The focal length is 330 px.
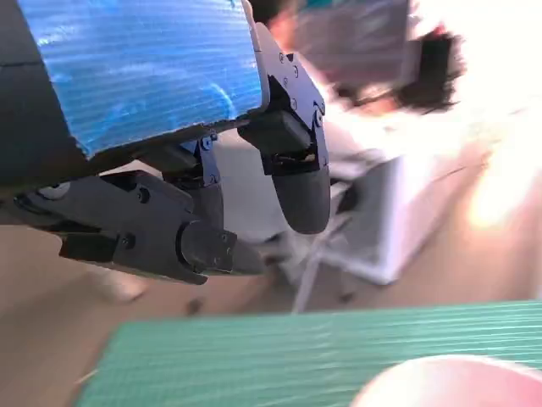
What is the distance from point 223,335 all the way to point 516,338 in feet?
1.199

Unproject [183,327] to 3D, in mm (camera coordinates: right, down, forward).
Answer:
(-112, 158, 430)

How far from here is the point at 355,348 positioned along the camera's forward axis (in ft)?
1.300

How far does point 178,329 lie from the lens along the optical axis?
1.400ft

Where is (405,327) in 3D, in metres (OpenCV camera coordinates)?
(0.175, 0.157, 0.426)

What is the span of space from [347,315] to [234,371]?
171 millimetres

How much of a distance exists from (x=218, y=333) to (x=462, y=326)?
0.316m

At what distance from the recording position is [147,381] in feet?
1.159

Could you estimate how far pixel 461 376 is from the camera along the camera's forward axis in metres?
0.258

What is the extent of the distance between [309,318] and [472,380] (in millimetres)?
216

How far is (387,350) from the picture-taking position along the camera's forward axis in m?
0.392

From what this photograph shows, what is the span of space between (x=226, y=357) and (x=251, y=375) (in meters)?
0.039

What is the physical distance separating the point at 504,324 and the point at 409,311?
118mm

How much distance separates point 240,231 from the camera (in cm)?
110.8

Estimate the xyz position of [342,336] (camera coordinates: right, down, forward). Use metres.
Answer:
(0.091, 0.163, 0.414)

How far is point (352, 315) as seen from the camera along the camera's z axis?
0.451 meters

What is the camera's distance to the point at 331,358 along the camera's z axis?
38.1cm

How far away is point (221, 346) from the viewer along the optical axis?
40.0 cm
